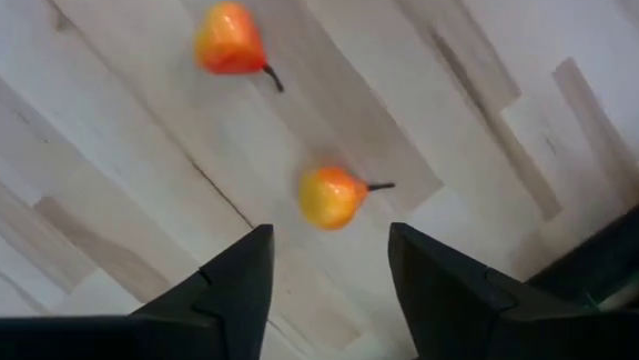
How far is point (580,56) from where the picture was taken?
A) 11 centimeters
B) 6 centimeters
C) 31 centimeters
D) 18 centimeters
D) 18 centimeters

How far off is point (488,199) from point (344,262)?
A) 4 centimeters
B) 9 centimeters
B) 9 centimeters

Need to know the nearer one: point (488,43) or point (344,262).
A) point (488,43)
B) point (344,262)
A) point (488,43)

